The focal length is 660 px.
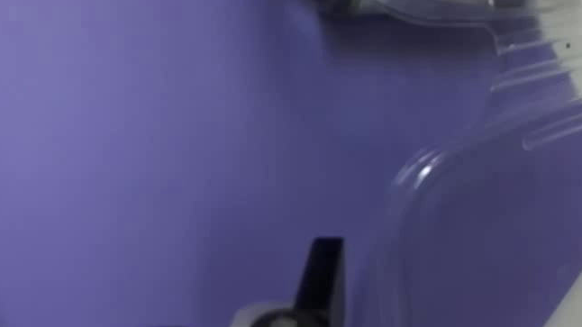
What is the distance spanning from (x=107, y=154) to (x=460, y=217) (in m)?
0.12

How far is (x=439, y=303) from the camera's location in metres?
0.21

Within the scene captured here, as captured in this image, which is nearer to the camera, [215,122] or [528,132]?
[215,122]

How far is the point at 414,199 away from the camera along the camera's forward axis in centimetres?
21.5

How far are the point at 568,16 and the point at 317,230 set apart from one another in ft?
0.49

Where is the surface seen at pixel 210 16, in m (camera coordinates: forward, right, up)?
(0.195, -0.022, 0.041)

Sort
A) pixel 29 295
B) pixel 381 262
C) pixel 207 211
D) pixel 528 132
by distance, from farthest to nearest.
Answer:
pixel 528 132
pixel 381 262
pixel 207 211
pixel 29 295

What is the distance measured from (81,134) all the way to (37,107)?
0.037 ft

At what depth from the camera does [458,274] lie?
218 mm

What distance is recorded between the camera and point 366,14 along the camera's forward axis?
0.21m

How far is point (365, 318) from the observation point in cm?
20.0

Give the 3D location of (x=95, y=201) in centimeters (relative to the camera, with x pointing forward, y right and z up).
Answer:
(17.5, -4.7, -1.0)

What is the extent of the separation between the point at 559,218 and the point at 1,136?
0.19 m

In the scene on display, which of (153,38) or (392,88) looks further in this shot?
(392,88)

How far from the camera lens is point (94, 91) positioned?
179mm

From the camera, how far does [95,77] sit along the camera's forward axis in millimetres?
180

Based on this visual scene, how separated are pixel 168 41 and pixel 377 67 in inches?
2.60

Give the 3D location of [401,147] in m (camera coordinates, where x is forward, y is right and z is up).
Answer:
(0.215, 0.036, 0.005)

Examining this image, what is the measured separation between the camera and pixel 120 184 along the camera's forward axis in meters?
0.18

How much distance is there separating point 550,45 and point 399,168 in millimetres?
93

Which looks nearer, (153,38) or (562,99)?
(153,38)

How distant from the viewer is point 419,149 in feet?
0.72

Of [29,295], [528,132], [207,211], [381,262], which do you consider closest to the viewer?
[29,295]
